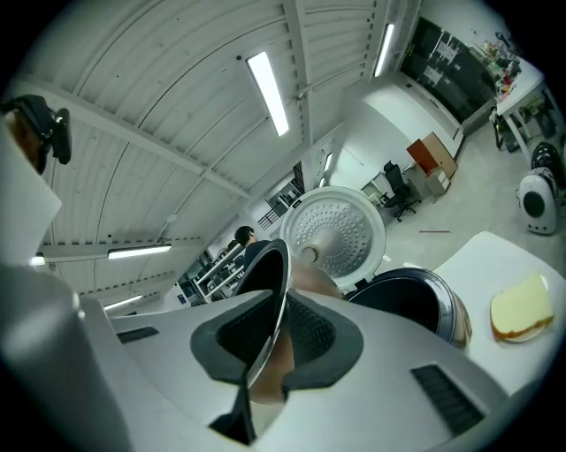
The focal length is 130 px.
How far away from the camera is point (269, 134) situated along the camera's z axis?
2.16 meters

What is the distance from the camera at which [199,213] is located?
2.67 meters

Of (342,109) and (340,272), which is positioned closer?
(340,272)

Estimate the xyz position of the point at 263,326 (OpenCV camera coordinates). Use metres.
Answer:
(-0.014, 0.081, 0.090)

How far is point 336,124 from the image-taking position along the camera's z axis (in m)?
2.96

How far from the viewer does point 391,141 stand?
2075 millimetres

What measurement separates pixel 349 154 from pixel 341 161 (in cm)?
47.2

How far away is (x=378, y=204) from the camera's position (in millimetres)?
2989

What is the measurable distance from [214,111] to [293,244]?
184.0 centimetres

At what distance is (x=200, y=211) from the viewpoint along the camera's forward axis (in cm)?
263.5

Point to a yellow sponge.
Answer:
[522, 319]

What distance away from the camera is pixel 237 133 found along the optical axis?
1.73 metres

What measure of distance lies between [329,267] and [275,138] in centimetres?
269.9

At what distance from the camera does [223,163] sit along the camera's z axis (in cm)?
205.8

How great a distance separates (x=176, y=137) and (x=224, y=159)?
88.5 cm

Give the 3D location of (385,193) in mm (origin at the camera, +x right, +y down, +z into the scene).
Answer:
(2350, -685, 2544)

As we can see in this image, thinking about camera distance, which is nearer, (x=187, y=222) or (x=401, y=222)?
(x=401, y=222)

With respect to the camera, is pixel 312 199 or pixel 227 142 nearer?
pixel 312 199
